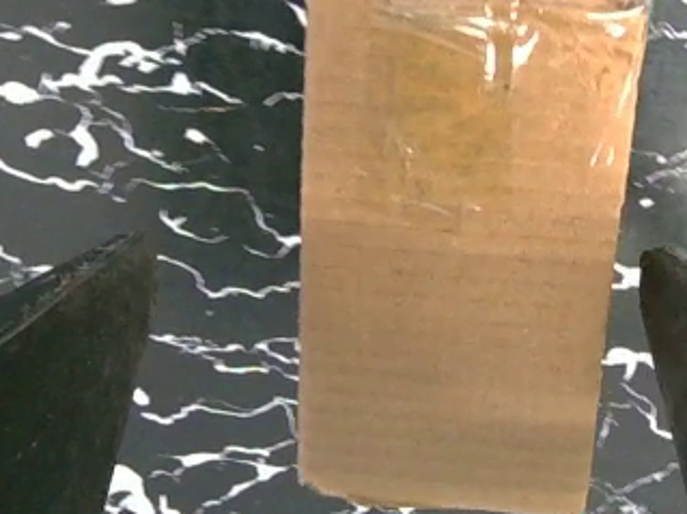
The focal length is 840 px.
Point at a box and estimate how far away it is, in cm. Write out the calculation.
Pixel: (472, 69)
Edge pixels: (302, 214), (613, 236)
Span in pixels = sqrt((613 - 302)^2 + (236 - 214)^2) = 312 px
Actual span ≈ 5.0 cm
Depth = focal length * actual span / span in pixels = 840 * 5.0 / 312 = 13.5 cm
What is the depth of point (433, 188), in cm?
13.3
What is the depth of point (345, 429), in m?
0.146
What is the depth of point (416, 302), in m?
0.138
